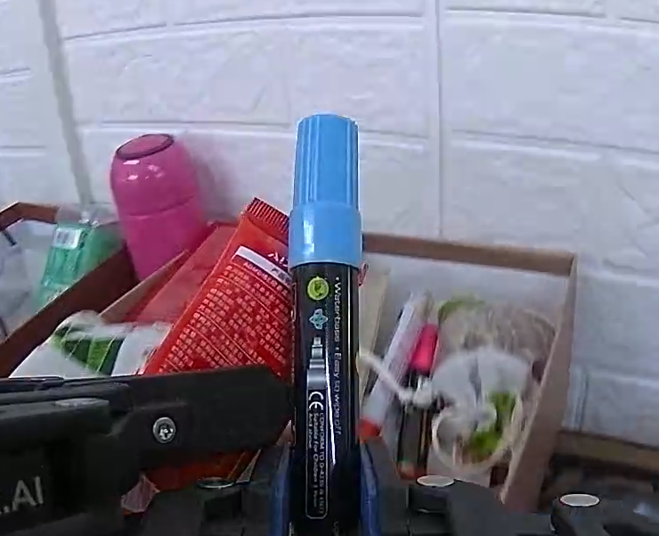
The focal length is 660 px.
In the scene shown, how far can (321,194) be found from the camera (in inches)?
5.63

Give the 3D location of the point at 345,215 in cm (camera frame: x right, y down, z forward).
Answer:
(0.3, -1.1, 14.1)

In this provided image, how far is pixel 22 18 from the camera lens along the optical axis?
1.662 ft

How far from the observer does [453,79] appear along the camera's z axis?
1.261 feet

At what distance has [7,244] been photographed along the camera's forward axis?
0.586m

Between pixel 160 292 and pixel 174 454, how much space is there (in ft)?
1.082

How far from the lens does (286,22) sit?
1.363 feet

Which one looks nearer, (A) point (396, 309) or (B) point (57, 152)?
(A) point (396, 309)

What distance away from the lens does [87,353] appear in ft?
1.053

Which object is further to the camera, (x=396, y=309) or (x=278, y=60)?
(x=278, y=60)

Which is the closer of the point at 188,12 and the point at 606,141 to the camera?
the point at 606,141

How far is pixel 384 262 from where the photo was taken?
0.453 m

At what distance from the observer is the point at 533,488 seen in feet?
1.074

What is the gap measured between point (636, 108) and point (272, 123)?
0.241 m

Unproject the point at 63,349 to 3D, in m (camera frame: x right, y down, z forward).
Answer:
(-0.137, 0.041, 0.324)

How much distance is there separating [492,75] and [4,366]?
35.6cm

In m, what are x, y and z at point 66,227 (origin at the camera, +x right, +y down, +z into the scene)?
(-0.203, -0.032, 0.488)

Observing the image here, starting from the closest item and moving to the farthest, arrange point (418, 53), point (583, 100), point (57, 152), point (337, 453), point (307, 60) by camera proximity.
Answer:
1. point (337, 453)
2. point (583, 100)
3. point (418, 53)
4. point (307, 60)
5. point (57, 152)

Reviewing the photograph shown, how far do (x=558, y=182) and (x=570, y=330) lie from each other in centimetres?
8.9

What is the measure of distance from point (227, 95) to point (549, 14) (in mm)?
230

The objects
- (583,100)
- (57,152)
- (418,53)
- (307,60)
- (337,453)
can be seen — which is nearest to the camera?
(337,453)

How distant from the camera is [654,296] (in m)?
0.384

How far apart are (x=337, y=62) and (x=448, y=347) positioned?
19.4 centimetres
